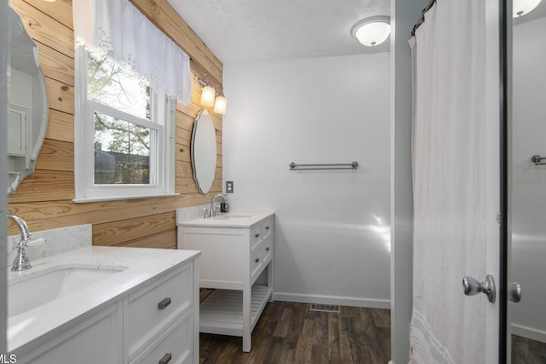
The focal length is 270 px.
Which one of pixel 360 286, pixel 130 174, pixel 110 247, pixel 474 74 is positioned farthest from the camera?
pixel 360 286

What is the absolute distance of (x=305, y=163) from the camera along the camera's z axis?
2560mm

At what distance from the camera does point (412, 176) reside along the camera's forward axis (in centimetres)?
140

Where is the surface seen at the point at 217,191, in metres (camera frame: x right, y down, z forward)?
(-0.54, 0.09, 2.63)

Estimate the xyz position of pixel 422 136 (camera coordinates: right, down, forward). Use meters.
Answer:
(0.68, -0.21, 1.19)

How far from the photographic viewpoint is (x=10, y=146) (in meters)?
0.92

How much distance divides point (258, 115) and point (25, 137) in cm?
190

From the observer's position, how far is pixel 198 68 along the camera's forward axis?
87.8 inches

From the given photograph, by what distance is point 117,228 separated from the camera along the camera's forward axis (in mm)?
1424

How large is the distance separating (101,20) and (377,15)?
178 centimetres

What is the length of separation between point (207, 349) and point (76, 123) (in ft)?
5.24

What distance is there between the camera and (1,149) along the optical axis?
0.31 m

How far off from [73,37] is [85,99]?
0.26 metres

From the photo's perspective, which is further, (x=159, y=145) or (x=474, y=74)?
(x=159, y=145)

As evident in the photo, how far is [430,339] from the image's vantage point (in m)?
1.06

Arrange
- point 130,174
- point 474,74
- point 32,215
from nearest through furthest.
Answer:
point 474,74 → point 32,215 → point 130,174

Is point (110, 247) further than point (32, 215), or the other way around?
point (110, 247)

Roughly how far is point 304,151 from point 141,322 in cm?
200

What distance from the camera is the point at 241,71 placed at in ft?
8.77

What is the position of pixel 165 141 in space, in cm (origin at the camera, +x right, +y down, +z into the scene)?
(-75, -28, 185)

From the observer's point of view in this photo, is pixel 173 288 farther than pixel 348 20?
No

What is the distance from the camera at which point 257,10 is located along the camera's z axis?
1.90m

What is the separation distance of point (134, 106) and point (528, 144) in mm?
1805
